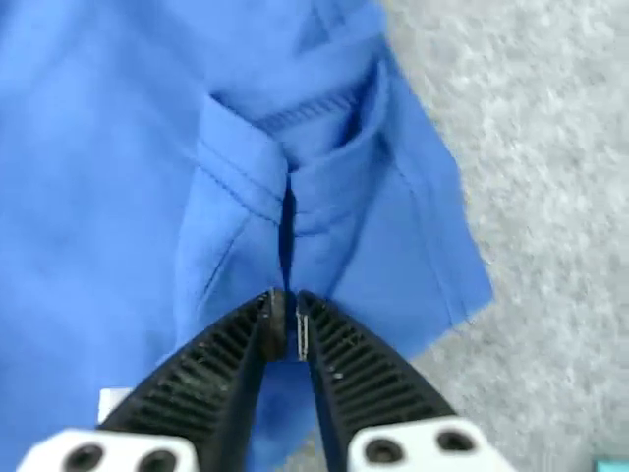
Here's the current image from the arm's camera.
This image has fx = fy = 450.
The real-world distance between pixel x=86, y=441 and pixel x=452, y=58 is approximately 148 mm.
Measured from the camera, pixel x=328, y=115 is 137 mm away.
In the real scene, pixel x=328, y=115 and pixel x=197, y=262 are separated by 61 mm, point to point.
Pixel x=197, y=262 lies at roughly 137 mm from the camera.
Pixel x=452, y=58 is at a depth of 151 mm.
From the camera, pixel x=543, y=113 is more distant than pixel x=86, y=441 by 84 mm.
